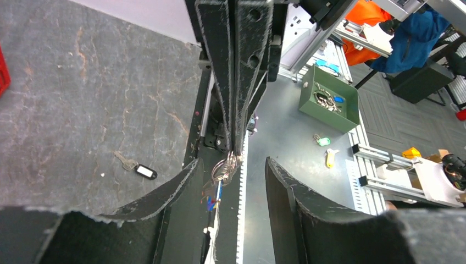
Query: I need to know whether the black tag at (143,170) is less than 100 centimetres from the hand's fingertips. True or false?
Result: True
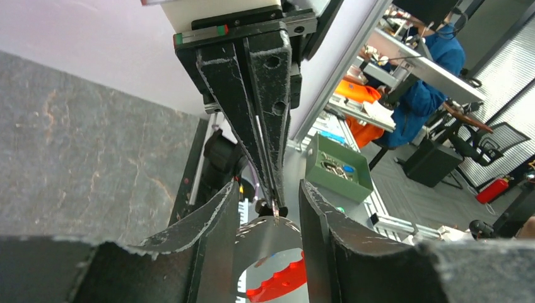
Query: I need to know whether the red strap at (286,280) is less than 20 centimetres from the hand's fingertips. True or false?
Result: True
